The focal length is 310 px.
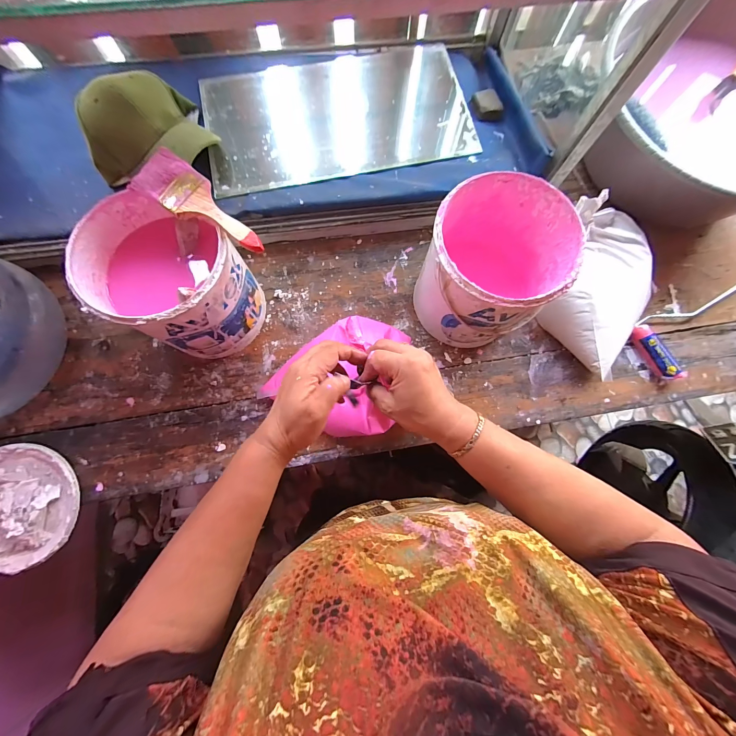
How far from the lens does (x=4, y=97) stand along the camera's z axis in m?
0.549

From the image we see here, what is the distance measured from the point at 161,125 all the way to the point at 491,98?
57.7cm

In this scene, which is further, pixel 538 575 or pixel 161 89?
pixel 161 89

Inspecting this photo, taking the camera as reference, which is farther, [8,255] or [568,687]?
[8,255]

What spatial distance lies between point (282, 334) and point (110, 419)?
30.0 centimetres

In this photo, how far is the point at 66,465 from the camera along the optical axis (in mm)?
467

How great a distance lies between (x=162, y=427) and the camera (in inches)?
19.31

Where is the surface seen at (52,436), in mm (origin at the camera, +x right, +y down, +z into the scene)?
(-484, 105, 478)

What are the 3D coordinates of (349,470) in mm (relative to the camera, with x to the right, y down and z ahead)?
(-66, 366, 1119)

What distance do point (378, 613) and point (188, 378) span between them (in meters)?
0.448

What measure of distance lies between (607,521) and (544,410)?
0.255 m

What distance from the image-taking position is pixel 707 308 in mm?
542

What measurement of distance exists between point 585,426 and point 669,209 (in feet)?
2.924

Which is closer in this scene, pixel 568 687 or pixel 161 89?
pixel 568 687

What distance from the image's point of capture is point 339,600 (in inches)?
8.40

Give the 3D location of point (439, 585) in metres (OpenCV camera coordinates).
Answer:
(0.052, 0.158, 0.227)

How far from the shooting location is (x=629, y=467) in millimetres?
864

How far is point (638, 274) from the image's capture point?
491 mm

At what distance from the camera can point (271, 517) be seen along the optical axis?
110.4 cm

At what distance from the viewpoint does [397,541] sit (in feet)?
0.868

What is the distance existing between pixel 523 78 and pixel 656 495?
105.7cm

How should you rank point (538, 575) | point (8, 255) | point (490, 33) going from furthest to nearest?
1. point (490, 33)
2. point (8, 255)
3. point (538, 575)

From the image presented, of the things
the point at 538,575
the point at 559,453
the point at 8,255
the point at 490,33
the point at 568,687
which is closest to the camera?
the point at 568,687
